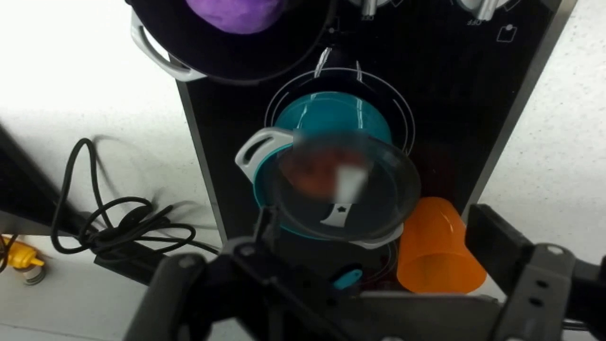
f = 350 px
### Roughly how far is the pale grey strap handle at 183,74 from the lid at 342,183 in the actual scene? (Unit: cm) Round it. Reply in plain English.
roughly 13 centimeters

